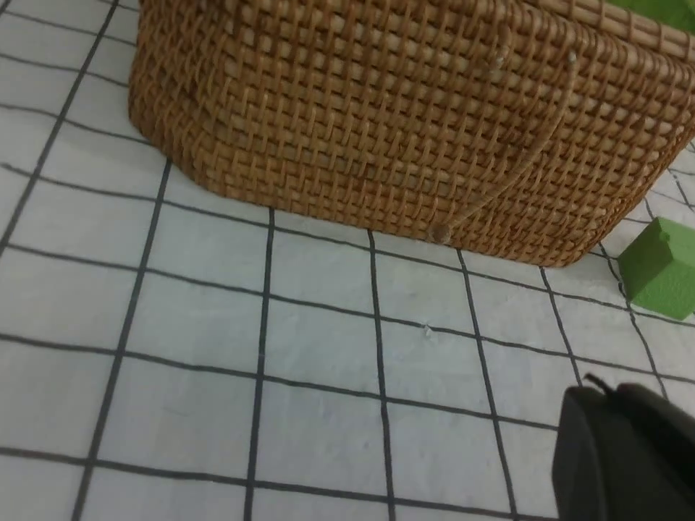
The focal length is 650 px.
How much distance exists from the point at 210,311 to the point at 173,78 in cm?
10.2

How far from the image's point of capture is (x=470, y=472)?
24.7 cm

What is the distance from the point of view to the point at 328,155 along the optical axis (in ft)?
0.931

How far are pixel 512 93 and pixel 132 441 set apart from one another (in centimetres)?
18.8

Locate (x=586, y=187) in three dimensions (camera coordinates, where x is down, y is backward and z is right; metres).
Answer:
(-0.033, -0.298, 0.109)

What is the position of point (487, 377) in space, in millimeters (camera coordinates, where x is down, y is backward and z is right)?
(52, -287, 62)

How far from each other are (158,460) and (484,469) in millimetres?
122

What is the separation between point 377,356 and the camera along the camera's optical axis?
0.273m

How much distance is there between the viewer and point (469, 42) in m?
0.243

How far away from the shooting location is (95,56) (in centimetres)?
35.4

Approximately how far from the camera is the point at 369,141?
0.278m

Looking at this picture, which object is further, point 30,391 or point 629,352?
point 629,352

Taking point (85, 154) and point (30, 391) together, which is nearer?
point (30, 391)

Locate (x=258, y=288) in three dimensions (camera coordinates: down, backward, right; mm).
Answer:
(12, -277, -38)

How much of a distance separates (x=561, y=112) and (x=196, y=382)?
0.570 ft

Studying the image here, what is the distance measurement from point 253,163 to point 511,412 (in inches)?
6.05

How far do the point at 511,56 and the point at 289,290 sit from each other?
12.9cm

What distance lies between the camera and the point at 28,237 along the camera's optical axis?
0.256m

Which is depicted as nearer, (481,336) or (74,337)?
(74,337)

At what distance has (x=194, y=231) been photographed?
0.287m

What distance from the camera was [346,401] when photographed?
0.823ft
